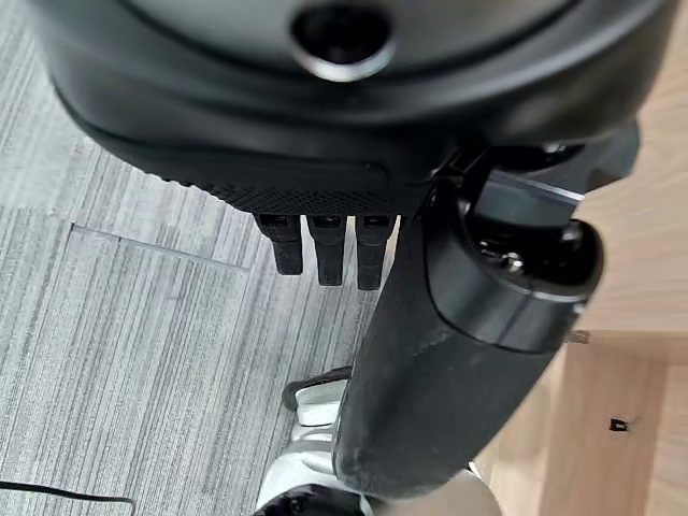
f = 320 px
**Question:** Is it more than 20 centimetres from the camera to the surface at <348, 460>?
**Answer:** no

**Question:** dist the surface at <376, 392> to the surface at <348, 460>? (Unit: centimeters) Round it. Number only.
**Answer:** 5

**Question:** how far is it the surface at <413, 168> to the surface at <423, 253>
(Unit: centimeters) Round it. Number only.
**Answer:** 2

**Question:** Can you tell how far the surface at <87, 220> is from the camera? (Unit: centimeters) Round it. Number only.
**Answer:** 60

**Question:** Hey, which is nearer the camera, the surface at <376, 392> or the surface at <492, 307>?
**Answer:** surface at <492, 307>

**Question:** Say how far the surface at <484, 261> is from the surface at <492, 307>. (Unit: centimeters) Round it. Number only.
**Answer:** 1

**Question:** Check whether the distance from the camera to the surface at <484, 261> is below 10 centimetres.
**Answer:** yes

